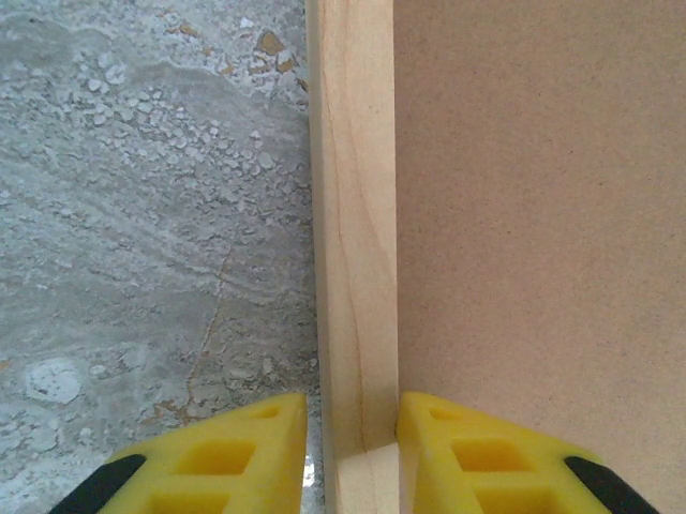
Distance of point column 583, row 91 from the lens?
103 millimetres
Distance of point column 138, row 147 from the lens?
86 millimetres
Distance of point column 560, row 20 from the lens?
100 millimetres
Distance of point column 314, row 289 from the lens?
100 millimetres
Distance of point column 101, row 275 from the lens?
88 millimetres
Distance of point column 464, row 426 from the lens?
72 millimetres
